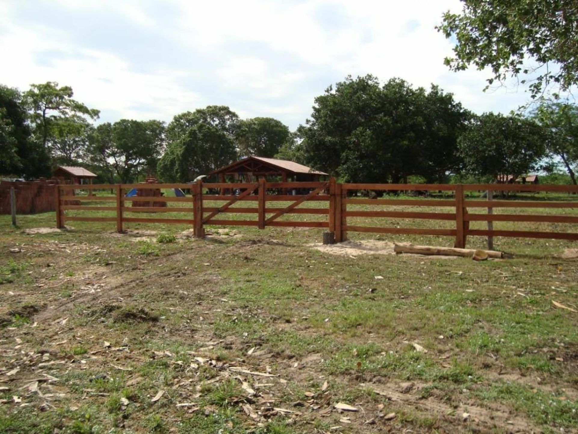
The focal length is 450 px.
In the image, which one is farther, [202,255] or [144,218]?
[144,218]

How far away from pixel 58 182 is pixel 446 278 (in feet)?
75.8

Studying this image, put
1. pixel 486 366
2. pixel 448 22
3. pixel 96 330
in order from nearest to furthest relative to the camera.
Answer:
pixel 486 366, pixel 96 330, pixel 448 22

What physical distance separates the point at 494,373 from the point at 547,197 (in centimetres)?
3280

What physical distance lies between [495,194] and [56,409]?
1350 inches

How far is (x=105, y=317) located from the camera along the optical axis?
4999 millimetres

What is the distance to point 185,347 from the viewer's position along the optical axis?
4.16 metres

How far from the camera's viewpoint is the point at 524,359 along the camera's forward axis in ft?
12.2

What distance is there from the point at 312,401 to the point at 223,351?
117cm

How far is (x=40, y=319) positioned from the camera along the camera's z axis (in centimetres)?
509

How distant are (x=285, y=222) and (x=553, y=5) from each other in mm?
6979

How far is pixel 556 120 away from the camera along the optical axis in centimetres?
1049

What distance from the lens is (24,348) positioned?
416 cm

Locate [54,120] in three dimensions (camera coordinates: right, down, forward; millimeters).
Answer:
(-21054, -8641, 40555)

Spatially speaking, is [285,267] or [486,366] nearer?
[486,366]

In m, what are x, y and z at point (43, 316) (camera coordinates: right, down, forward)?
(-2.82, 1.14, 5.20)

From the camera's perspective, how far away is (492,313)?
493 cm

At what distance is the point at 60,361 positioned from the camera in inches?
150

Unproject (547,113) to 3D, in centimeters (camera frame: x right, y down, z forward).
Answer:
(542, -217, 950)

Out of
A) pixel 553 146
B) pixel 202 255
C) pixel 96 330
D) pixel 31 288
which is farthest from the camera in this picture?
pixel 553 146

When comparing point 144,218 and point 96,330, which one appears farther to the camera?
point 144,218

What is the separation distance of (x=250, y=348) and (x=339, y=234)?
604 centimetres

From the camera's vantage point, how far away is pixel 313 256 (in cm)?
853
